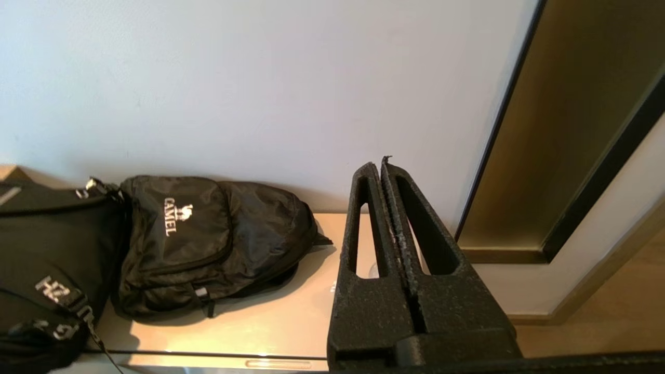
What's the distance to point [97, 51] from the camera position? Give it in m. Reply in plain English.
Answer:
The camera is separated from point [97, 51] by 0.59 m.
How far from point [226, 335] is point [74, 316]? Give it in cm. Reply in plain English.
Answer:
Taking depth into account, point [74, 316] and point [226, 335] are 26 cm apart.
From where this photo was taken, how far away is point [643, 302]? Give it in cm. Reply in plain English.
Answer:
The camera is separated from point [643, 302] by 167 cm.
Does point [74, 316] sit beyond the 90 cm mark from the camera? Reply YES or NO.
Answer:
NO
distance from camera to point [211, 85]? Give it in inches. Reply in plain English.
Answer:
From the lens, point [211, 85] is about 25 in away.
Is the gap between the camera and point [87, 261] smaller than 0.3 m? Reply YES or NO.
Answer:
NO
